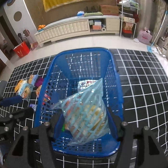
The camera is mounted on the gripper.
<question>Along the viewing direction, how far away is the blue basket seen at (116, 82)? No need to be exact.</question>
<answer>The camera is 15 cm from the blue basket seen at (116, 82).</answer>
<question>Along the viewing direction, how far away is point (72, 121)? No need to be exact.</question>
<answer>The camera is 9 cm from point (72, 121).</answer>
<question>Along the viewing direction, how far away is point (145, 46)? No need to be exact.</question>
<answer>The camera is 103 cm from point (145, 46).</answer>
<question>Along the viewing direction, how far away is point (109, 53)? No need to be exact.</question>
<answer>The camera is 20 cm from point (109, 53).</answer>
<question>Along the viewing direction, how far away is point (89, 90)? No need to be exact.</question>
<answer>The camera is 10 cm from point (89, 90).</answer>
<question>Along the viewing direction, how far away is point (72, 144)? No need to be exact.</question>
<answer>The camera is 9 cm from point (72, 144).</answer>
